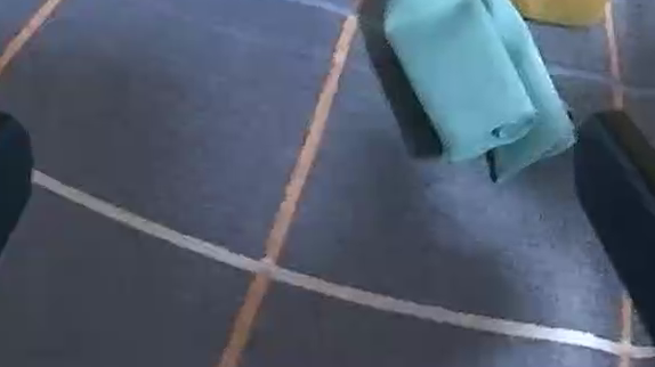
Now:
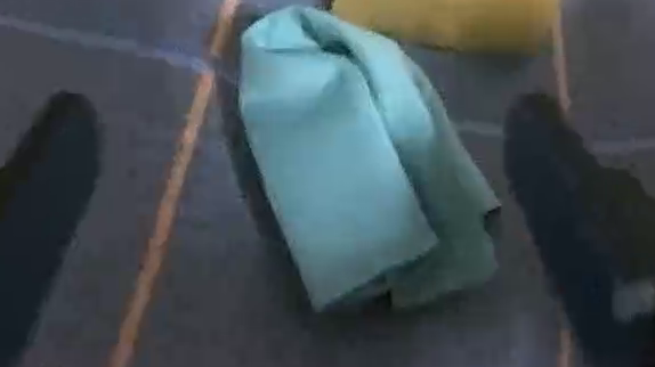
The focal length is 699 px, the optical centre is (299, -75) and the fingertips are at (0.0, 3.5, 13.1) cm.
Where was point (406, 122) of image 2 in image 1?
[513, 33]
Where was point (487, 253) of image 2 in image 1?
[569, 130]
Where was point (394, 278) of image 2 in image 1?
[506, 136]
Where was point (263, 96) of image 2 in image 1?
[405, 17]
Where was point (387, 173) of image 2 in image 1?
[501, 65]
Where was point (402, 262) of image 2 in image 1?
[514, 122]
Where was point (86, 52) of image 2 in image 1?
out of view
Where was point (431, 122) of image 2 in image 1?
[527, 42]
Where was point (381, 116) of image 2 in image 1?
[495, 28]
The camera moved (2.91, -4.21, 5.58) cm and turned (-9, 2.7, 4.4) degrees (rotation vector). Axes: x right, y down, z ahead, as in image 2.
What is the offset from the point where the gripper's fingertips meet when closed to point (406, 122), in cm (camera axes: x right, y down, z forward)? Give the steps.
Same point in image 1: (513, 33)
Lens distortion: small
Corrected for the turn = (513, 33) rotated by (9, -2.7, -4.4) degrees = (479, -93)
Disparity in y = -93 − 122 = -215 px
Pixels from centre = -93 − (-75) = -18 px
Depth = (focal length × move down − pixels from centre × move ahead) ÷ disparity = (699 × (-4.21) − (-18) × 5.58) ÷ (-215) = (-2942.79 − (-100.44)) ÷ (-215) = -2842.35 ÷ (-215) = 13.2 cm
Right of the camera ≈ 2.1 cm
Down from the camera ≈ 3.9 cm
Offset = (right, down, depth) − fingertips = (2.1, 3.9, 13.2) − (0.0, 3.5, 13.1) = (2.1, 0.4, 0.1) cm
Would the fingertips close on that exact spot? maybe
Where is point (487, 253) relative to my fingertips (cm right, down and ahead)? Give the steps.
Same point in image 1: (569, 130)
Lens distortion: noticeable, but triangulation still works here
Corrected for the turn = (569, 130) rotated by (9, -2.7, -4.4) degrees = (534, -6)
Disparity in y = -6 − 253 = -259 px
Pixels from centre = -6 − (-75) = 69 px
Depth = (focal length × move down − pixels from centre × move ahead) ÷ disparity = (699 × (-4.21) − 69 × 5.58) ÷ (-259) = (-2942.79 − 385.02) ÷ (-259) = -3327.81 ÷ (-259) = 12.8 cm
Right of the camera ≈ 3.8 cm
Down from the camera ≈ 6.7 cm
Offset = (right, down, depth) − fingertips = (3.8, 6.7, 12.8) − (0.0, 3.5, 13.1) = (3.8, 3.2, -0.3) cm
Would the fingertips close on that exact spot? no
